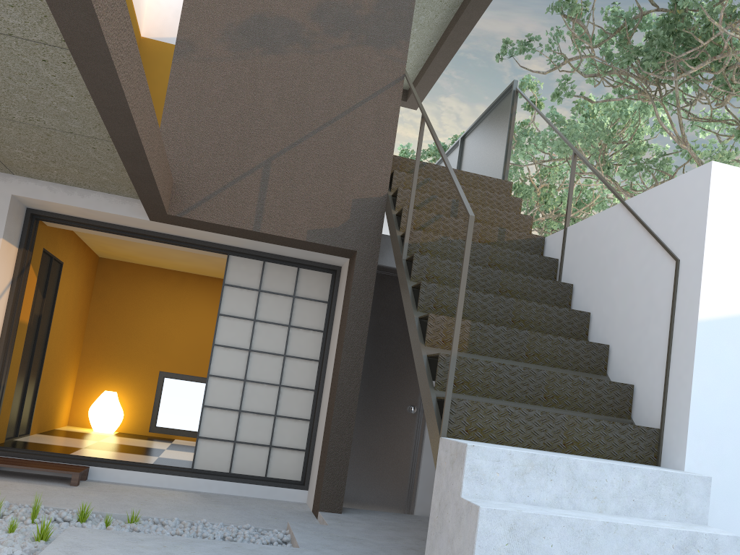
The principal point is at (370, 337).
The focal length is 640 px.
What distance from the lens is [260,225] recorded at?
15.6ft

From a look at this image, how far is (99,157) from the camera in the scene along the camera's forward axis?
4034 millimetres

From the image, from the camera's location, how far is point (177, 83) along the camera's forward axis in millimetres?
4699

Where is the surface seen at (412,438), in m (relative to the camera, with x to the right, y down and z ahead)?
(0.35, 0.84, 5.33)

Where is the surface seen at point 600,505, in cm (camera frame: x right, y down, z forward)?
(97, 71, 269)

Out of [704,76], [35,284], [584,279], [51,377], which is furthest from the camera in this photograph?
[704,76]

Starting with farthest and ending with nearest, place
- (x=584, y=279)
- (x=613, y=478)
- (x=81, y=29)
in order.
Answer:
(x=584, y=279)
(x=613, y=478)
(x=81, y=29)

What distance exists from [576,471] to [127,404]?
20.8 feet

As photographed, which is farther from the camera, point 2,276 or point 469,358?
point 2,276

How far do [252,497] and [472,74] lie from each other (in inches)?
630

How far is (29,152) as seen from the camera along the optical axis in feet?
13.6

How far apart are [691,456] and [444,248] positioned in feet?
6.61

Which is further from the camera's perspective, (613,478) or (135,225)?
(135,225)

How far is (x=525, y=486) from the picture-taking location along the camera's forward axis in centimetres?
262

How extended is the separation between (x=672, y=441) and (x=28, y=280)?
5.00 m

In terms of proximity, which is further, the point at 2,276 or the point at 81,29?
the point at 2,276

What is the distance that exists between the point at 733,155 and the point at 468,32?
3052 mm

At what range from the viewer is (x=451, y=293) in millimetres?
3769

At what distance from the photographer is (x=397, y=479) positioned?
5277 mm

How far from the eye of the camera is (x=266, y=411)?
214 inches

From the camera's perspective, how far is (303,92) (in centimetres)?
490

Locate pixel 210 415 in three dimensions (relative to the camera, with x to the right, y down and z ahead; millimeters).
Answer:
(-1333, 647, 5337)

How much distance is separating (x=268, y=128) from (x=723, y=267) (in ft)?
10.7
